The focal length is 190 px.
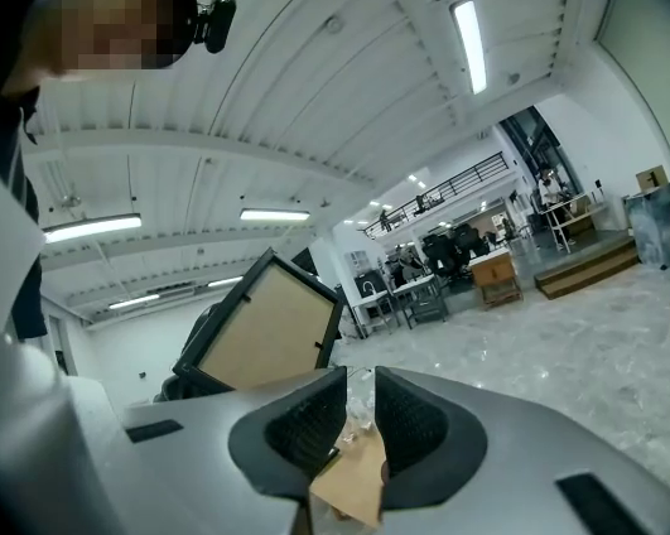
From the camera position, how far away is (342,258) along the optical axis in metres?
4.641

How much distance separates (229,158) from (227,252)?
3.094m

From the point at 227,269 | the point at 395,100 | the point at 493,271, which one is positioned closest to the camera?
the point at 395,100

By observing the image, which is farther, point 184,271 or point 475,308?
point 184,271

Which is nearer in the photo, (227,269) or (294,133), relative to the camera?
(294,133)

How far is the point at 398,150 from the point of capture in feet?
9.134

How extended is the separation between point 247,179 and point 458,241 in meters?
3.651

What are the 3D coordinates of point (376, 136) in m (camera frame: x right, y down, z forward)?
(0.539, -1.845, 2.357)

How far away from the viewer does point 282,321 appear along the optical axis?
0.563 feet

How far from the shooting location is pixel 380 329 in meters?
4.133

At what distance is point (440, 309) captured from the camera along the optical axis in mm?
2925

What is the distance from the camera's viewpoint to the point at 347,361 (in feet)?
10.070

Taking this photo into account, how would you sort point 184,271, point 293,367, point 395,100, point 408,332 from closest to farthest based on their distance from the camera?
point 293,367 → point 395,100 → point 408,332 → point 184,271

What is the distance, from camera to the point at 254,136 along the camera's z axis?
5.752 ft

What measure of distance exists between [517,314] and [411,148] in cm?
300.2

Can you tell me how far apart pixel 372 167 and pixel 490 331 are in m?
3.088

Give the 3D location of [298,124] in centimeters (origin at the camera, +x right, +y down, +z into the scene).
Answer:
(-42.8, -154.1, 180.9)

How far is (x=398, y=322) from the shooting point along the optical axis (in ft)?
12.210

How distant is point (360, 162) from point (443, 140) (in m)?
1.456

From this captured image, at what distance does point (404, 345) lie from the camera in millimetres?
2679

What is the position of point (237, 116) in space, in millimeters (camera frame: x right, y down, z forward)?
(-929, -1385, 1443)

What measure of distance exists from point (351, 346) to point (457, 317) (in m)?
2.192
